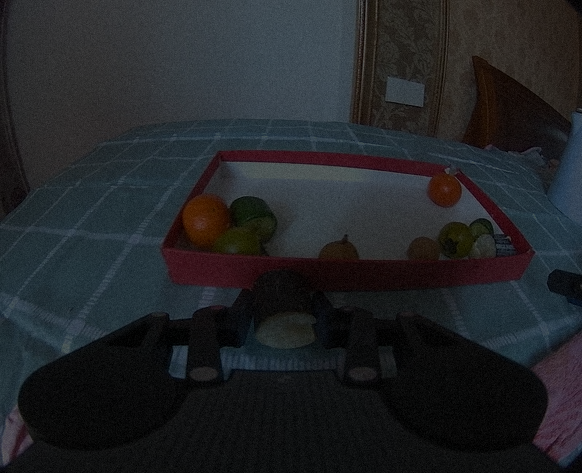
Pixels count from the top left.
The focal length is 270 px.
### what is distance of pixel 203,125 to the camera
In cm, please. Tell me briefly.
57.9 cm.

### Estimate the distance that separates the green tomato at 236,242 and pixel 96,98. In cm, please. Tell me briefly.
About 85.2 cm apart.

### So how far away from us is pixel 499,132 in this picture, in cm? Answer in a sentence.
I'd estimate 88.0 cm.

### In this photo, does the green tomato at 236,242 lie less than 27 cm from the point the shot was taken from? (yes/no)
Yes

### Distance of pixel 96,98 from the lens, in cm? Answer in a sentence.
It's 63.6 cm away.

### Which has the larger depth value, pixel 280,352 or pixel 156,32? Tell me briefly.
Pixel 156,32, I'd say.

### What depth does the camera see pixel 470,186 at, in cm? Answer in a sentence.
It's roughly 28.5 cm from the lens.

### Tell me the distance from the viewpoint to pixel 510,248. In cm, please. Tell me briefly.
Approximately 17.5 cm.

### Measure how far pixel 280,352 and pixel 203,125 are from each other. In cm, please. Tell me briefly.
About 56.7 cm apart.

